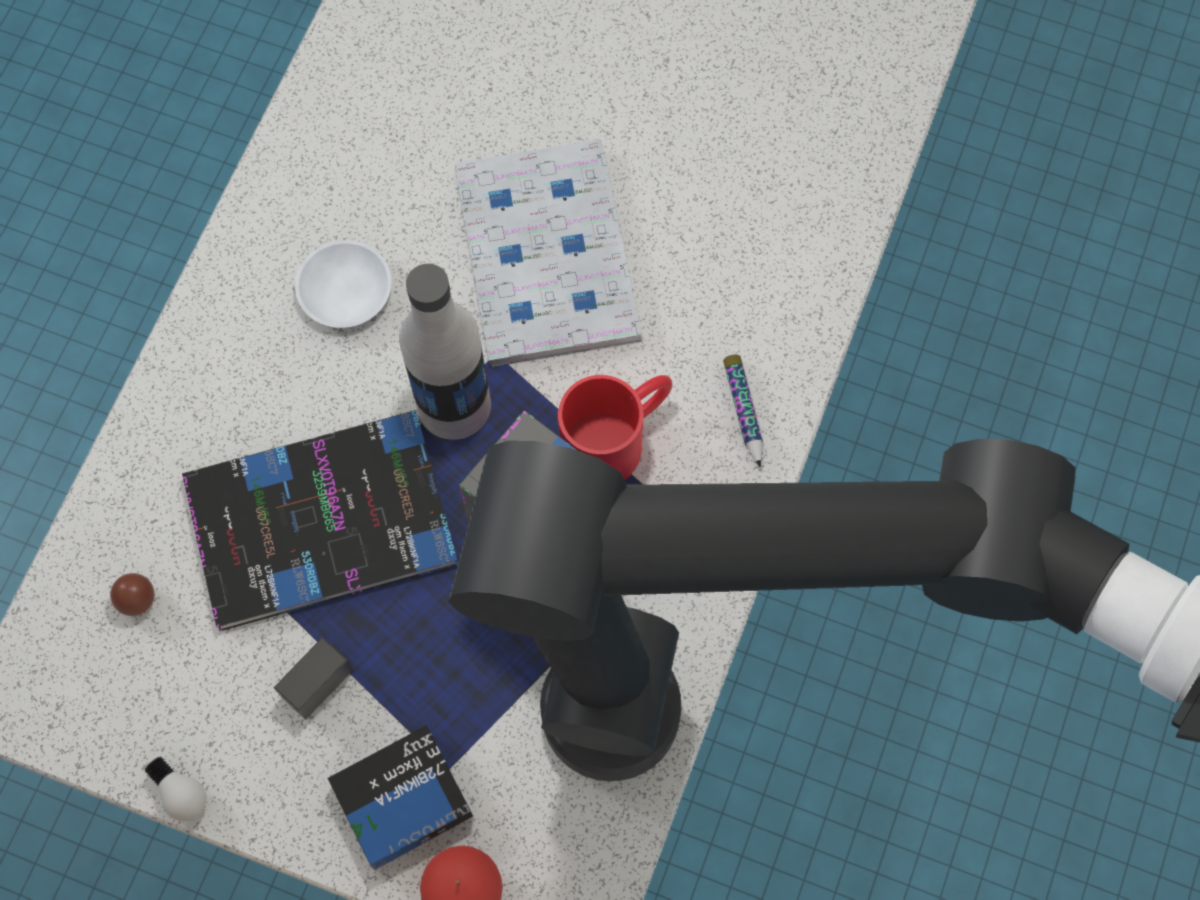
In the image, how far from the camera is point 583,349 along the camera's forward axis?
4.880 feet

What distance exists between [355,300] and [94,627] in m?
0.338

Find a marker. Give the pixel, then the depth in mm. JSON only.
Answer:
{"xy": [744, 405], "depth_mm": 1455}

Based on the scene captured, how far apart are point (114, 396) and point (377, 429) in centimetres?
94.1

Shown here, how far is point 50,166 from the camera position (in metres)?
2.398

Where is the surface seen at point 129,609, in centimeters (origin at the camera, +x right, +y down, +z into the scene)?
(-36.2, 12.3, 138.8)

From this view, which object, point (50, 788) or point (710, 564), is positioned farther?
point (50, 788)

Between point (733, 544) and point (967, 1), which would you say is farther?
point (967, 1)

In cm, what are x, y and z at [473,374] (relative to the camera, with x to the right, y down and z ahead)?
(-9.6, -5.7, 136.4)

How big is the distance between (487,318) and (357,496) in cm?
18.3

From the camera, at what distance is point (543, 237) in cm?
150.7

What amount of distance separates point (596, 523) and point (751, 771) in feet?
3.936

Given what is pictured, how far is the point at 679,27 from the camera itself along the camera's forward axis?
5.234ft

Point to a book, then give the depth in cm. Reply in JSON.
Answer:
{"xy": [547, 253], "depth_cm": 150.2}

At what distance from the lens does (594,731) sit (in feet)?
4.060

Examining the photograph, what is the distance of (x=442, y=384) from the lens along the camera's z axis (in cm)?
135.2

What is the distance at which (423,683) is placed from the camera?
1392 millimetres

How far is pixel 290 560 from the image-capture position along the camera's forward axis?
1413mm

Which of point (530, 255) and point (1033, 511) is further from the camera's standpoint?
point (530, 255)
